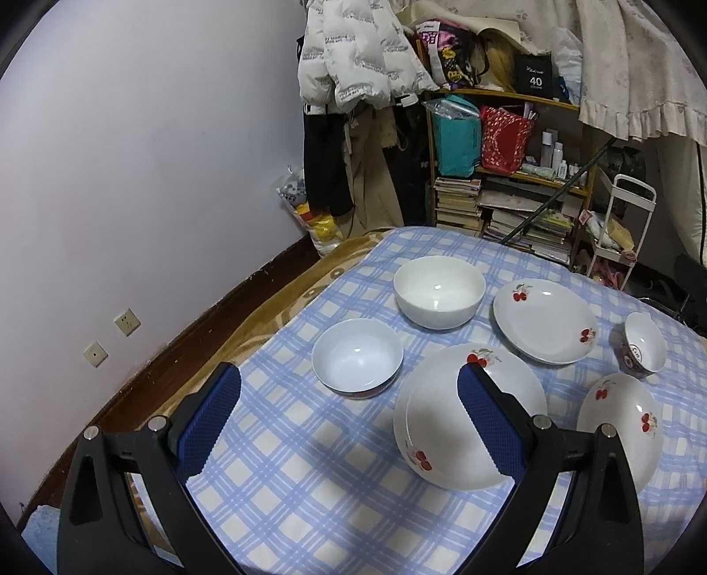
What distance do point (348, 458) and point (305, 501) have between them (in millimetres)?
72

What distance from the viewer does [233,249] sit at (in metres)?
1.108

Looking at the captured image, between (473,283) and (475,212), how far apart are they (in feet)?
2.605

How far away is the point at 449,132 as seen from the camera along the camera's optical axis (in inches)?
32.90

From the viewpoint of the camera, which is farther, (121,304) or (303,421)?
(121,304)

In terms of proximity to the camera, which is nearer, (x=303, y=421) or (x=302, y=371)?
(x=303, y=421)

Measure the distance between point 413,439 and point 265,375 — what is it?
0.230 m

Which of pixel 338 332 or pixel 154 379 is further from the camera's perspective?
pixel 154 379

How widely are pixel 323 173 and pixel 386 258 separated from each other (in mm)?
633

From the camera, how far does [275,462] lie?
268 mm

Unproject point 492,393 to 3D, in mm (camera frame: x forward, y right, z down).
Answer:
(81, 50, 37)

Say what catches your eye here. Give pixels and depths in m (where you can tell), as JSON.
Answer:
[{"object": "table", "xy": [309, 487], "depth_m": 0.243}, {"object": "large white bowl", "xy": [439, 297], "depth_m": 0.428}, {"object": "smaller white bowl", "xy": [357, 356], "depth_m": 0.373}, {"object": "small dark-sided bowl", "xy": [643, 343]}, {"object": "brown blanket", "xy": [283, 305]}]

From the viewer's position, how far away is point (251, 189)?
1.072 m

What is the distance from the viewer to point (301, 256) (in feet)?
4.615

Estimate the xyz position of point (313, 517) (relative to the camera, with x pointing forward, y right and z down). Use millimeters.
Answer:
(214, -40, 246)

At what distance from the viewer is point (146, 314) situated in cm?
86.0

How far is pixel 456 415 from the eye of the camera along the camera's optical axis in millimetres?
285

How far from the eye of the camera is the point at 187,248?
3.075 feet
